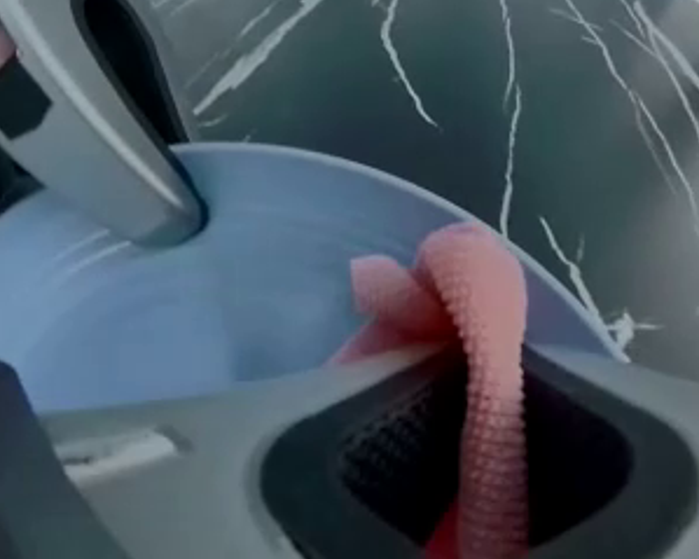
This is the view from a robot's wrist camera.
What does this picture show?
A gripper's grey jaws are close to a light blue plate or shallow dish, with a textured pink strip looped over the near jaw's dark opening.
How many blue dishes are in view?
There is one blue dish in view.
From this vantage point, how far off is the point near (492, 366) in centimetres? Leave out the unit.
8.4
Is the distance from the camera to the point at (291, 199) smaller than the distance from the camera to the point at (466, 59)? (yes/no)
Yes
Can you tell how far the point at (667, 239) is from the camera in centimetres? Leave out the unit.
12.3
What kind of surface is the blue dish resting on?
A dark green, marble-look surface with white veins.
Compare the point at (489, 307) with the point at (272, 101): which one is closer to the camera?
point at (489, 307)
